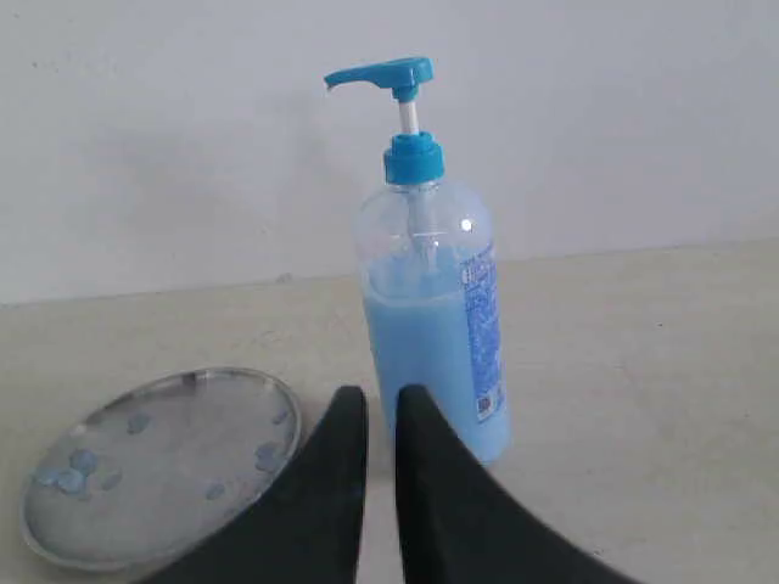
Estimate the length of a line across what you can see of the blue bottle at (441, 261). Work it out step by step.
Physical size ≈ 8.4 cm
Opposite edges: (360, 275), (495, 252)
Size in pixels = √((495 - 360)² + (275 - 252)²) = 137 px
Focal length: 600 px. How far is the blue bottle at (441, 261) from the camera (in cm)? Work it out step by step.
Depth = focal length · physical size / size in pixels = 600 · 8.4 / 137 = 36.8 cm
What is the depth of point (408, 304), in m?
0.355
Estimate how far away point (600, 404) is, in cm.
45.7
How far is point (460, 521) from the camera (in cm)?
7.2
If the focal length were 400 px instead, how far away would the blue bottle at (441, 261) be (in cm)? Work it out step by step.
Depth = focal length · physical size / size in pixels = 400 · 8.4 / 137 = 24.5 cm
